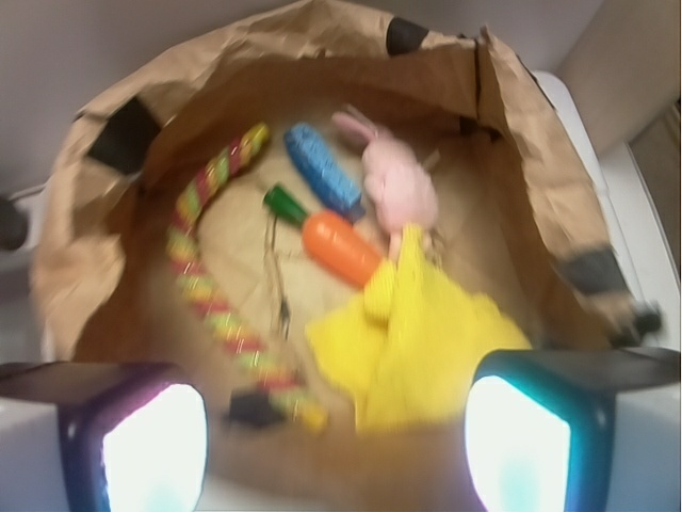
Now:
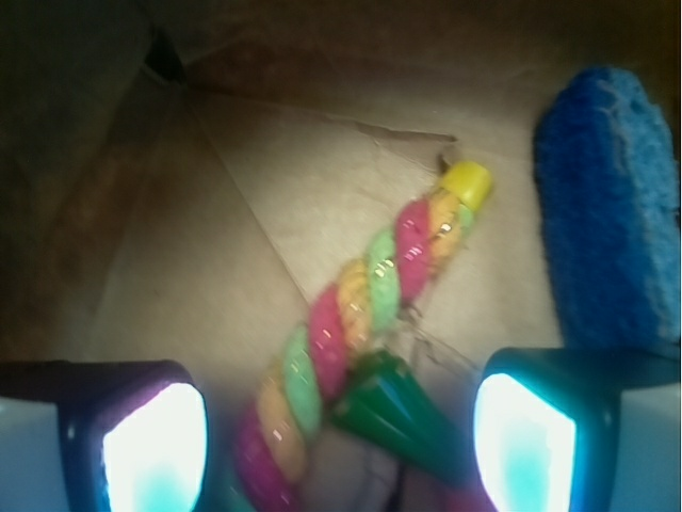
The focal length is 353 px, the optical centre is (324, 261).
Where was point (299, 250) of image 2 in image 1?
[218, 238]
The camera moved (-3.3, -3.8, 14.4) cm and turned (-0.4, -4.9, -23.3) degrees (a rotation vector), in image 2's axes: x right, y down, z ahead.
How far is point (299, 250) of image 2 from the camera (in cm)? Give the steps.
In image 1: (218, 238)
Lens distortion: small
Corrected for the turn = (218, 238) rotated by (0.4, 4.9, 23.3) degrees = (267, 203)
Parallax in y = 203 - 250 = -47 px
Pixels from centre = 203 - 261 = -58 px
Depth = (focal length * move down - pixels from centre * move ahead) / parallax = (353 * (-3.8) - (-58) * 14.4) / (-47) = (-1341.4 - (-835.2)) / (-47) = -506.2 / (-47) = 10.8 cm
